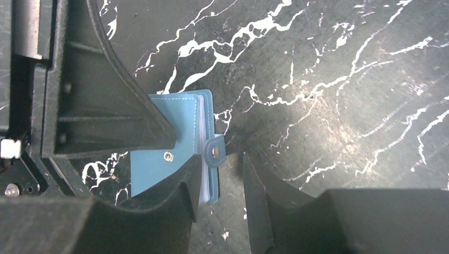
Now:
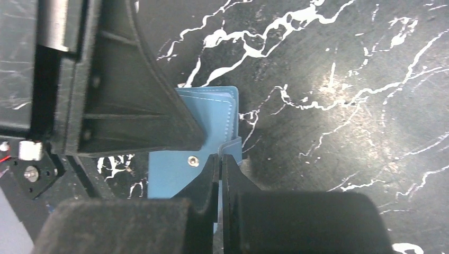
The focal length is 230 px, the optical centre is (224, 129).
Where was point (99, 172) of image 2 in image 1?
[84, 182]
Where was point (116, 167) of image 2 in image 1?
[101, 176]
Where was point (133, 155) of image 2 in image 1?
[116, 162]
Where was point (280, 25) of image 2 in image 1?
[244, 34]
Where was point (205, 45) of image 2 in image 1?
[179, 55]
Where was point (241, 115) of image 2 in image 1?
[216, 115]
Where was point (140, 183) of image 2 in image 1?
[125, 189]
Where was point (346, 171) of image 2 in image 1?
[312, 156]
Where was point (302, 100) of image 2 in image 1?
[268, 98]
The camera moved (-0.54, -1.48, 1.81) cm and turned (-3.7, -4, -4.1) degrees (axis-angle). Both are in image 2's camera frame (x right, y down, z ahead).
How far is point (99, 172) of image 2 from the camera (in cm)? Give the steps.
In image 1: (84, 182)
Lens distortion: small
Corrected for the turn = (84, 182) rotated by (3.7, 4, 4.1) degrees = (104, 156)
Shift in y = 156 - 172 = -16 px
Pixels from centre = 156 - 129 = 27 px
Depth = (focal length * move down - pixels from centre * move ahead) / shift = (230 * (-1.48) - 27 * 1.81) / (-16) = (-340.4 - 48.87) / (-16) = -389.27 / (-16) = 24.3 cm
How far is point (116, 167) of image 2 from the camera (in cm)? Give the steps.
In image 1: (101, 176)
Lens distortion: small
Corrected for the turn = (101, 176) rotated by (3.7, 4, 4.1) degrees = (120, 151)
Shift in y = 151 - 167 = -16 px
Pixels from centre = 151 - 129 = 22 px
Depth = (focal length * move down - pixels from centre * move ahead) / shift = (230 * (-1.48) - 22 * 1.81) / (-16) = (-340.4 - 39.82) / (-16) = -380.22 / (-16) = 23.8 cm
